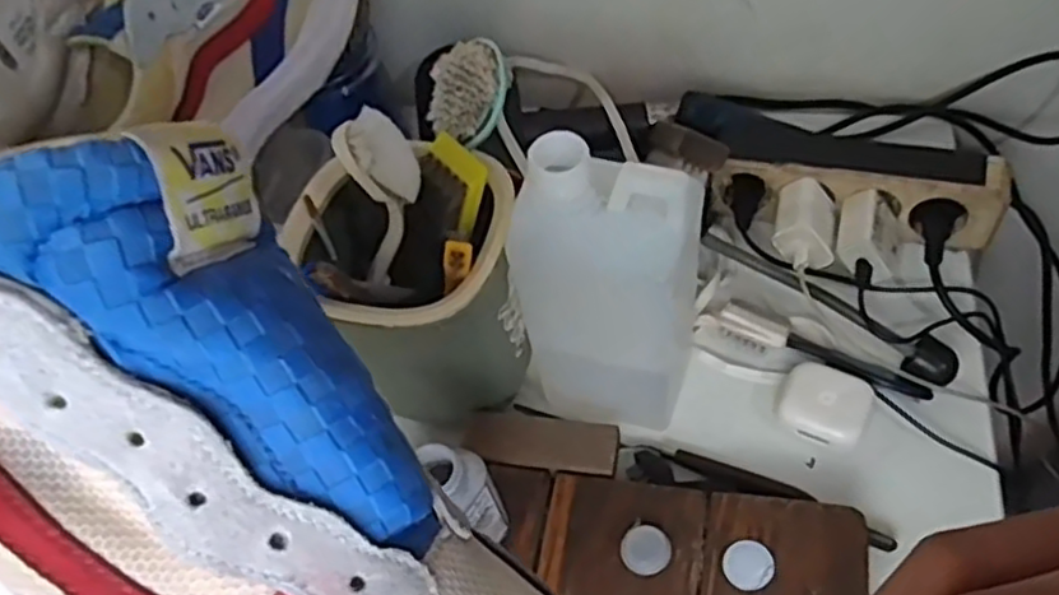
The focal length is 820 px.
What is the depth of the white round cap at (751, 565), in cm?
44.7
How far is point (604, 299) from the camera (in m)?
0.428
